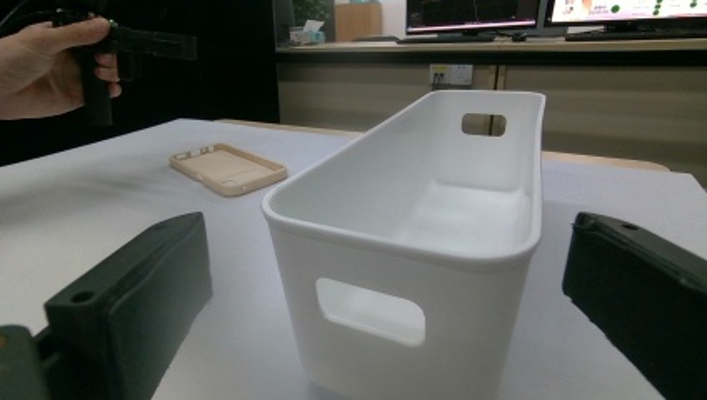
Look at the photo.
sensor-to-pixel (362, 175) distance	9 in
distance camera to pixel (454, 295)	4 in
pixel (557, 270) distance from viewpoint	10 in
